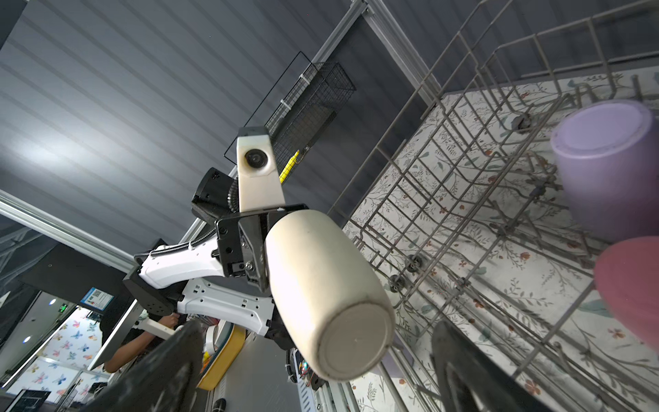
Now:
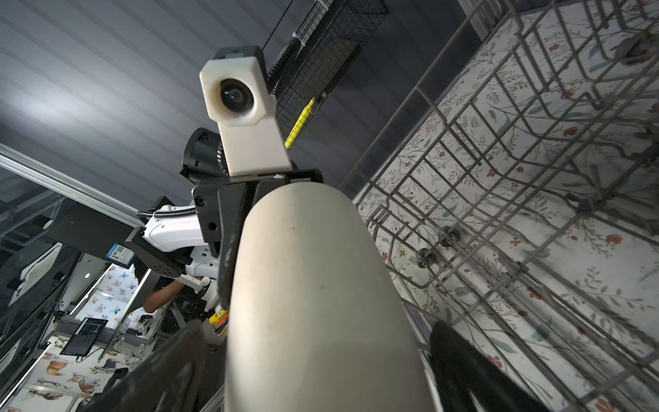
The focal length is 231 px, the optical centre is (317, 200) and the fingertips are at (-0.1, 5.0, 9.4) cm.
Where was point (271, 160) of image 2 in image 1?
[273, 199]
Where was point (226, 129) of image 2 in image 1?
[247, 179]
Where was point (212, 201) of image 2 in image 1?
[233, 229]
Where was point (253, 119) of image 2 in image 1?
[266, 172]
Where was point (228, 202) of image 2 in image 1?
[247, 228]
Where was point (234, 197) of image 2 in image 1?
[250, 225]
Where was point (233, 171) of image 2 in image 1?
[248, 205]
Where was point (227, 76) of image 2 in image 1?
[253, 148]
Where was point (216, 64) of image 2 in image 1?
[244, 140]
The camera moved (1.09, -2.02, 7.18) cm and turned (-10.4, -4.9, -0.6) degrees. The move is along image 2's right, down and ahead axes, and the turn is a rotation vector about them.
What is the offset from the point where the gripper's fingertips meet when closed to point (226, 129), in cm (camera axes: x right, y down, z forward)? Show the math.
Match in image 1: (247, 179)
Lens distortion: small
With the camera's turn undone = (247, 179) rotated by (10.4, 4.9, 0.6) degrees = (267, 136)
Parallax in x = 267 - 226 = 41 px
Pixels from centre = 267 - 317 = -50 px
Depth = (focal length · move right - pixels from centre · move ahead) / parallax = (231 · 1.09 - (-50) · 7.18) / 41 = (251.79 - (-359)) / 41 = 610.79 / 41 = 14.9 cm
Right of the camera ≈ -5.8 cm
Down from the camera ≈ -4.3 cm
Offset = (right, down, depth) - fingertips = (-5.8, -4.3, 14.9) - (-0.1, 5.0, 9.4) = (-5.7, -9.3, 5.5) cm
Between the fingers? no
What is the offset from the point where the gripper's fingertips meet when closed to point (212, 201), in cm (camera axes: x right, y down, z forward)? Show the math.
Match in image 1: (233, 229)
Lens distortion: small
With the camera's turn undone = (233, 229) rotated by (10.4, 4.9, 0.6) degrees = (255, 186)
Parallax in x = 255 - 212 = 43 px
Pixels from centre = 255 - 317 = -62 px
Depth = (focal length · move right - pixels from centre · move ahead) / parallax = (231 · 1.09 - (-62) · 7.18) / 43 = (251.79 - (-445.16)) / 43 = 696.95 / 43 = 16.2 cm
Right of the camera = (x - centre x) · depth / focal length = (212 - 317) · 16.2 / 231 = -7.4 cm
Down from the camera = (y - centre y) · depth / focal length = (201 - 200) · 16.2 / 231 = 0.1 cm
Offset = (right, down, depth) - fingertips = (-7.4, 0.1, 16.2) - (-0.1, 5.0, 9.4) = (-7.3, -4.9, 6.8) cm
Between the fingers? no
